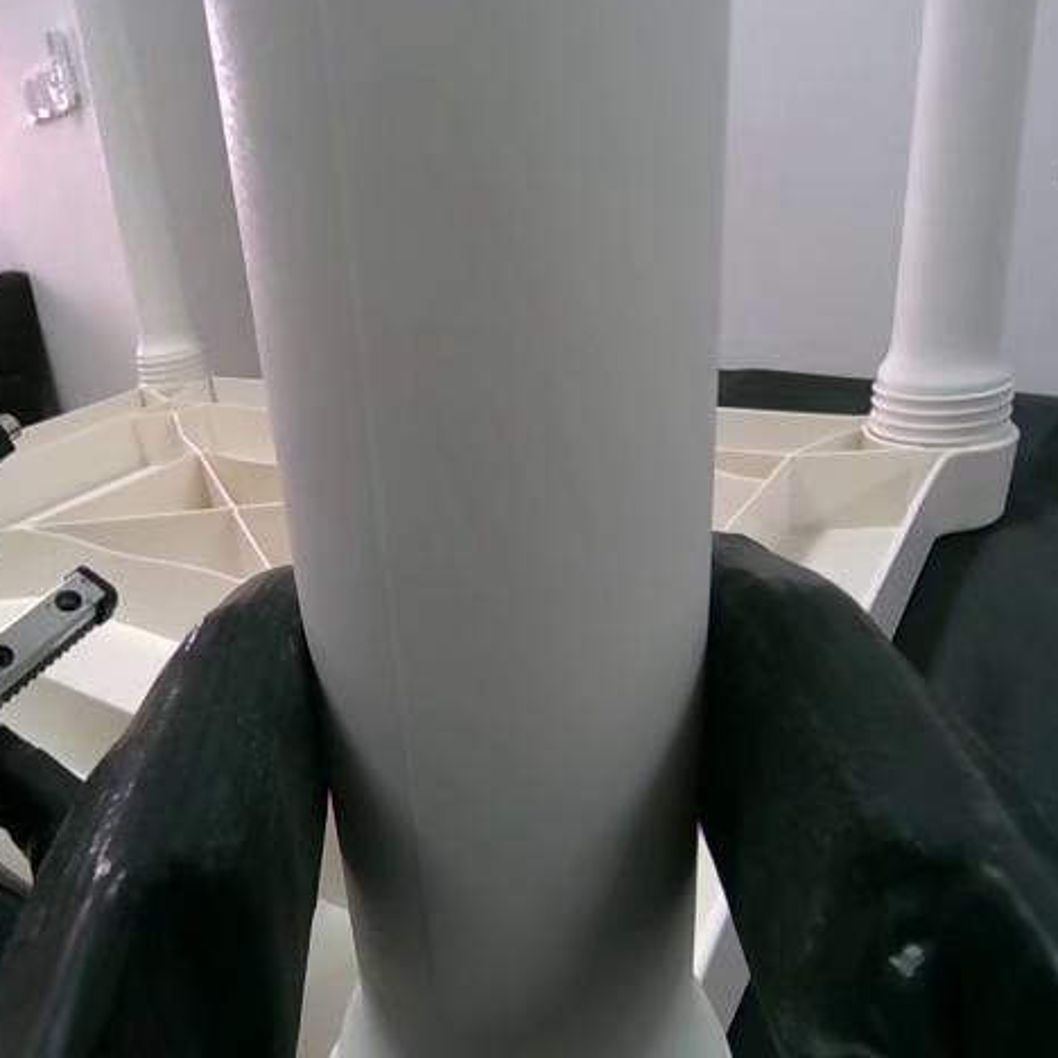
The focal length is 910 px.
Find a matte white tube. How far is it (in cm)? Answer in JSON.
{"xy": [480, 159], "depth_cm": 5.8}
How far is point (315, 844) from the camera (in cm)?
7.2
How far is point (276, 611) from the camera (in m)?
0.08
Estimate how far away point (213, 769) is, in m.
0.06
